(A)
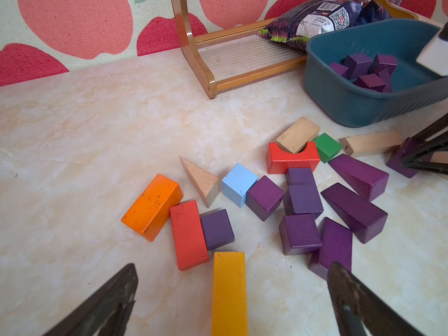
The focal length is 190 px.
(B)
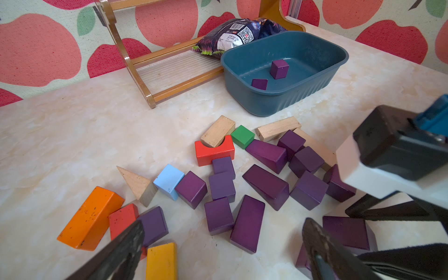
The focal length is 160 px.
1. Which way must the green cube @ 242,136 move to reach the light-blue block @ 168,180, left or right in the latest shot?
left
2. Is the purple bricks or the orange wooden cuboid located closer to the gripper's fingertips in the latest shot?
the purple bricks
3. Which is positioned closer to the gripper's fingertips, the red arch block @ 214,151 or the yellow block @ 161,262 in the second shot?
the yellow block
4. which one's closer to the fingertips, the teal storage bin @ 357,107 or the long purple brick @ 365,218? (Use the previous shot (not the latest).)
the long purple brick
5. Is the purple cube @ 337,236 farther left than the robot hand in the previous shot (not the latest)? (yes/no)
no
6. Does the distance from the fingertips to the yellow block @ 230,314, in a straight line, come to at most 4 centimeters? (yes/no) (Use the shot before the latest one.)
no
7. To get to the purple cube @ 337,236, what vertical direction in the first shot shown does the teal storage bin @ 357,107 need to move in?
down
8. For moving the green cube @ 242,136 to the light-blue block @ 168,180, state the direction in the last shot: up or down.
down
